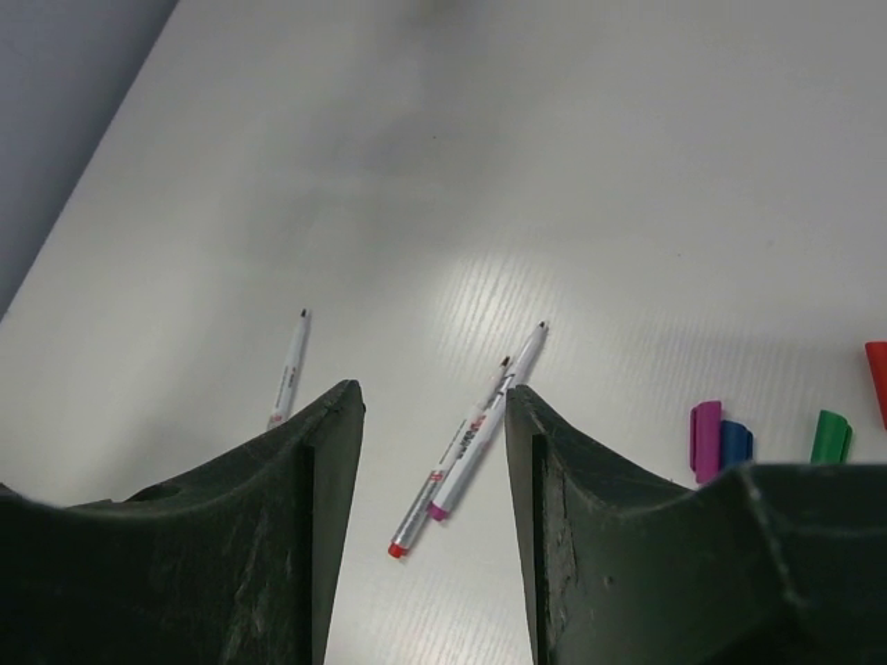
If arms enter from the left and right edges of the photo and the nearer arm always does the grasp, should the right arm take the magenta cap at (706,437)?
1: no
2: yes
2
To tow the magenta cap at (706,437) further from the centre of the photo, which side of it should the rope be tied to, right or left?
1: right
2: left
1
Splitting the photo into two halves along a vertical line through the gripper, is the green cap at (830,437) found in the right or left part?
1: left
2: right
2
